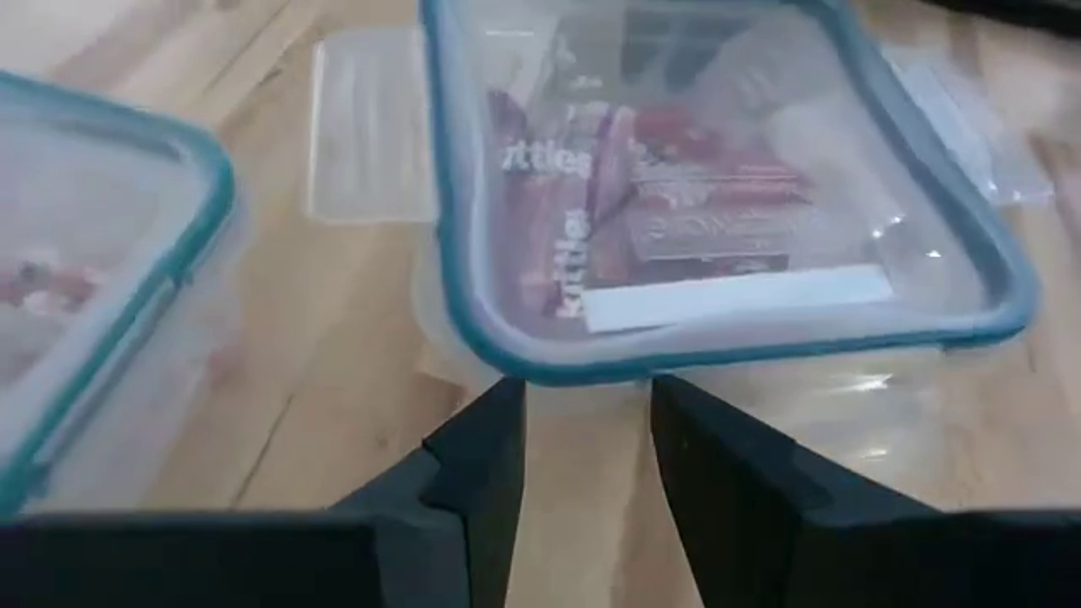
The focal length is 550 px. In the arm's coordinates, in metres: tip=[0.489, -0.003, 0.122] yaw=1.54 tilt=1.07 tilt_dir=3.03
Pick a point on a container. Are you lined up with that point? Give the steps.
Container: pixel (119, 336)
Spot straight below the gripper: (538, 549)
Offset right in the image ≈ -0.106 m
Offset up in the image ≈ 0.019 m
Image right, in the arm's axes = (cos(yaw), sin(yaw)) = (cos(1.54), sin(1.54)) = (0.031, 1.000)
Image up, in the arm's axes = (-sin(yaw), cos(yaw)) = (-1.000, 0.031)
Move = offset right × image right + offset up × image up = -0.106 × (0.031, 1.000) + 0.019 × (-1.000, 0.031) = (-0.022, -0.105) m
New position = tip + move = (0.489, -0.003) + (-0.022, -0.105) = (0.467, -0.108) m
Length of the move = √((-0.022)² + (-0.105)²) = 0.107 m
Lined up (within 0.02 m)? 0.107 ≥ 0.02, so no
